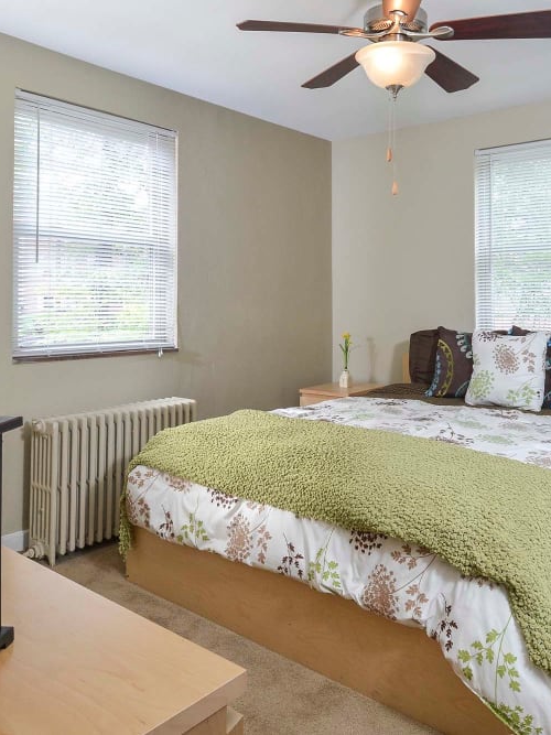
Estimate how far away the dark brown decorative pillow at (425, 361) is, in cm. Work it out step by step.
Edges: (425, 329), (418, 385)
Physical size ≈ 37.1 cm
Apparent size = √((425 - 418)² + (385 - 329)²) = 56 px
Focal length ≈ 630 px
Depth = focal length × physical size / apparent size = 630 × 37.1 / 56 = 417.4 cm
